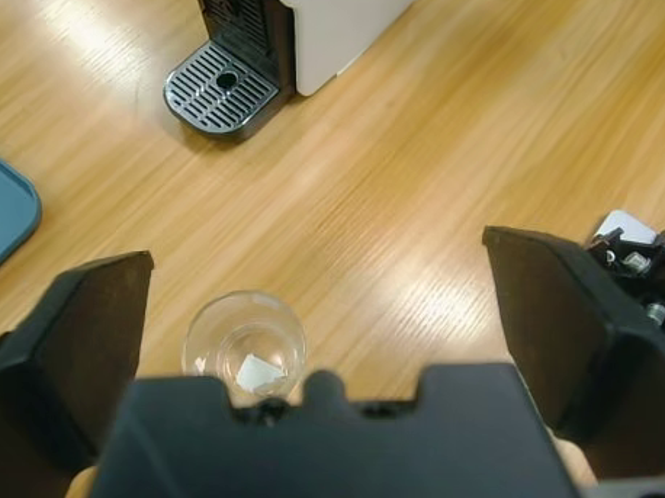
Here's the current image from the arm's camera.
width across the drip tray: 8.7 cm
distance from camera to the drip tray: 37.2 cm
